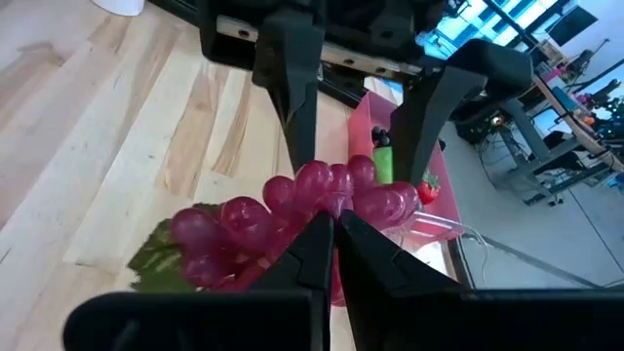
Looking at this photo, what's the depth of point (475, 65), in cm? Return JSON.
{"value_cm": 17.7}
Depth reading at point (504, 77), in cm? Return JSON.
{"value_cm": 17.3}
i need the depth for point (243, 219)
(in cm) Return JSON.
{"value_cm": 12.9}
